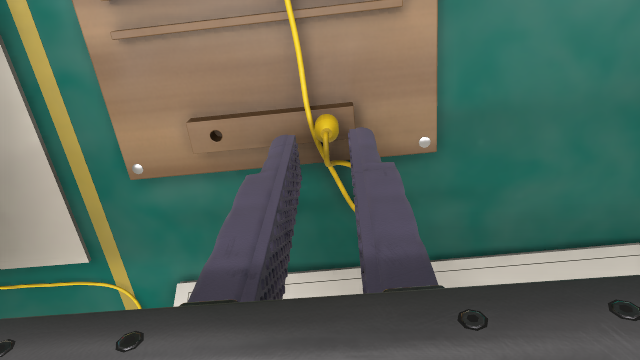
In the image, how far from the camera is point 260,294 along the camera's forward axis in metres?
0.103

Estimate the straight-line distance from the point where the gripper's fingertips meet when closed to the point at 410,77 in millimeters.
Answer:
63

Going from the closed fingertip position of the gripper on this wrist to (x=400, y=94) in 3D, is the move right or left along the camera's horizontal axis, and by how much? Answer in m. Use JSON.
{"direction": "right", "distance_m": 0.041}

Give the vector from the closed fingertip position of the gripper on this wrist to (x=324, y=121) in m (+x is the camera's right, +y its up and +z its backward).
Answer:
(0.000, 0.017, -0.005)

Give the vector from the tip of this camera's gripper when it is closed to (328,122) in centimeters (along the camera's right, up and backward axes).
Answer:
(0.2, 1.6, -0.5)

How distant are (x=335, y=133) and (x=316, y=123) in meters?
0.011

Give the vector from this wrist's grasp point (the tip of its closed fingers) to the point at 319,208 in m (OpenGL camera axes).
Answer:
(-0.003, -0.030, -0.053)

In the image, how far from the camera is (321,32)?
0.702 ft

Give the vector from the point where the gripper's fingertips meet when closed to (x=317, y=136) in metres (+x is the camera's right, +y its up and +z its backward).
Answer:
(-0.004, 0.010, -0.008)

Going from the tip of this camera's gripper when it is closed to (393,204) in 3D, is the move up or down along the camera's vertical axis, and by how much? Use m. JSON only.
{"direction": "down", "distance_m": 0.020}

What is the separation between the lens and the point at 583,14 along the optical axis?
0.693 feet

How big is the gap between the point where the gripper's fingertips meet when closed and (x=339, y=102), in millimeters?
37

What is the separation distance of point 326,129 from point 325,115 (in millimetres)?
12

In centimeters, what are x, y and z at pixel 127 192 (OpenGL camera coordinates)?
(-11.8, -0.8, -26.0)

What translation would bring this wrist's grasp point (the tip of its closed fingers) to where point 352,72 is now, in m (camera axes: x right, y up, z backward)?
(0.015, 0.044, -0.014)

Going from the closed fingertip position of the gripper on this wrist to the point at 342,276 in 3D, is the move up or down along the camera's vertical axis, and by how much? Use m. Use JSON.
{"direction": "down", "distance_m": 0.074}

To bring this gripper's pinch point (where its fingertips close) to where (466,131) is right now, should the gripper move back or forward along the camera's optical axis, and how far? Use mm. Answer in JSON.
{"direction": "forward", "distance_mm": 30}

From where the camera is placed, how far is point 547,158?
0.800 feet

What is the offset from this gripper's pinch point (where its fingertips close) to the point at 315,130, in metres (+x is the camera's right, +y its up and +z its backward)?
(-0.005, 0.013, -0.007)

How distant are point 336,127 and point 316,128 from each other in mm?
10
